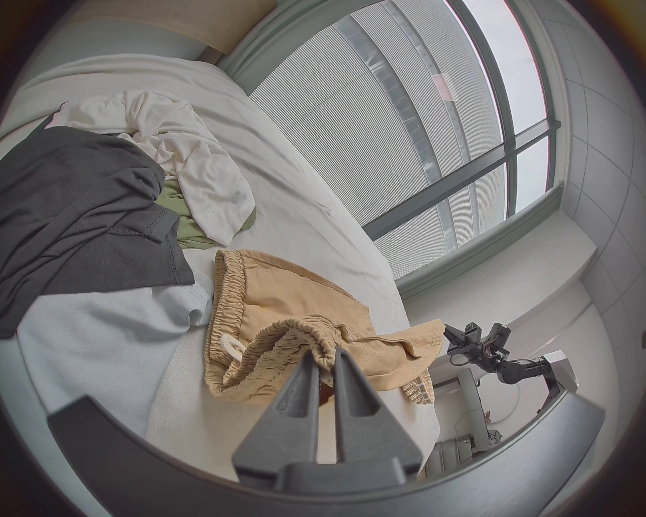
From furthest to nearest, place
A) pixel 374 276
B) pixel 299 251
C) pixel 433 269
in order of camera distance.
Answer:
pixel 433 269 > pixel 374 276 > pixel 299 251

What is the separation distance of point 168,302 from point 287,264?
19.3 cm

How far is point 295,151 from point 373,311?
2.911 feet

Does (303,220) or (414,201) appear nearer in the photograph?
(303,220)

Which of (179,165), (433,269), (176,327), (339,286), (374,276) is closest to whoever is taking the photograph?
(176,327)

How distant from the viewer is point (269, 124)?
27.96 inches

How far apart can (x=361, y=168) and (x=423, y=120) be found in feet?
1.903

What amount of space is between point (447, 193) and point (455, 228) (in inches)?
17.74

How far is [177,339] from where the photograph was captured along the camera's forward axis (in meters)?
0.126

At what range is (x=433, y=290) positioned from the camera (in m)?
1.849

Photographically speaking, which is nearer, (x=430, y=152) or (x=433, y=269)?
(x=430, y=152)

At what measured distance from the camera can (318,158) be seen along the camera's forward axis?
1.076 metres

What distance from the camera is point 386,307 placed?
2.549 feet

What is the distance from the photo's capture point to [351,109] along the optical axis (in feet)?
2.860

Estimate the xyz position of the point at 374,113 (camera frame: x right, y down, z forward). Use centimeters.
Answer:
(32.7, -92.8, 89.1)

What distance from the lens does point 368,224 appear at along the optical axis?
4.978ft

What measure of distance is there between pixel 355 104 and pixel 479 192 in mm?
1309

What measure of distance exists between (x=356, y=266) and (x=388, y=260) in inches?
43.43

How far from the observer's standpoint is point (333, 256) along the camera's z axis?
0.532 metres

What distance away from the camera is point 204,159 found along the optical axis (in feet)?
0.658

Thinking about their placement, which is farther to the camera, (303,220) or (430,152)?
(430,152)

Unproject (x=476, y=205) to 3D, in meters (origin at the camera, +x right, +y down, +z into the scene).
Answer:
(1.459, -0.506, 1.281)

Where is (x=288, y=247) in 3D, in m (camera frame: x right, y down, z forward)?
(-0.072, -0.024, 0.365)
